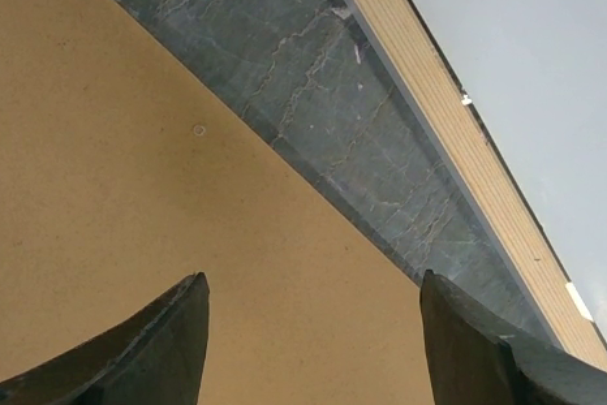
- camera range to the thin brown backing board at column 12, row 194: 21 cm
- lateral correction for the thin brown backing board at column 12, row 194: left
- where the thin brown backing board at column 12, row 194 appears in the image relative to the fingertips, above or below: above
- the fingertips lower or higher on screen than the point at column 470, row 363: higher
